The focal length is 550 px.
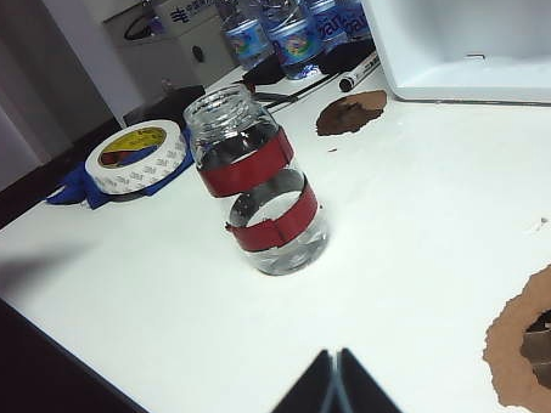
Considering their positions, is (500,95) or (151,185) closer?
(500,95)

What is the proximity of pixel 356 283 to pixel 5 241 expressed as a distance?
0.542 metres

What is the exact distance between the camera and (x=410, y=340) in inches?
11.75

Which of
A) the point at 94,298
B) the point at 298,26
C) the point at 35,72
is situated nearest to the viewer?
the point at 94,298

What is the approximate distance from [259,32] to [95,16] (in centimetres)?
178.3

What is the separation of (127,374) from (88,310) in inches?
4.60

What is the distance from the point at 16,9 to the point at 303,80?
343.7 centimetres

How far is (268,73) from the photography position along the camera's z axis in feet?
2.678

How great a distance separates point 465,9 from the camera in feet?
1.599

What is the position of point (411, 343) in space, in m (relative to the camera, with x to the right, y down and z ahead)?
(0.075, 0.075, 0.297)

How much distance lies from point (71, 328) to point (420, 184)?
1.028 feet

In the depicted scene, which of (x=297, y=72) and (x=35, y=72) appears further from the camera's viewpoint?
(x=35, y=72)

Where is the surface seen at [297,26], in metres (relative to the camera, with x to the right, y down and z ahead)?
(0.029, -0.238, 0.737)

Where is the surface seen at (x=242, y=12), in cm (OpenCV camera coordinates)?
(-5.1, -30.7, 89.2)

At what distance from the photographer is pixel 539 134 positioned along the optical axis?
15.98 inches

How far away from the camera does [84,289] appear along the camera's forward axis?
20.75 inches

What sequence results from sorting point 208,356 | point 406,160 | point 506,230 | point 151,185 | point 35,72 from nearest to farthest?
point 506,230 → point 208,356 → point 406,160 → point 151,185 → point 35,72

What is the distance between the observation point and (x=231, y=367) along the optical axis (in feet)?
1.146

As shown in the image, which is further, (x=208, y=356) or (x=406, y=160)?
(x=406, y=160)

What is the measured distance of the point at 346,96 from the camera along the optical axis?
0.633m

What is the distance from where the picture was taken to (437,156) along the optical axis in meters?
0.443

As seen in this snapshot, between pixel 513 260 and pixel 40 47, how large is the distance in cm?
390.7

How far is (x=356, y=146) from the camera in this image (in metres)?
0.518
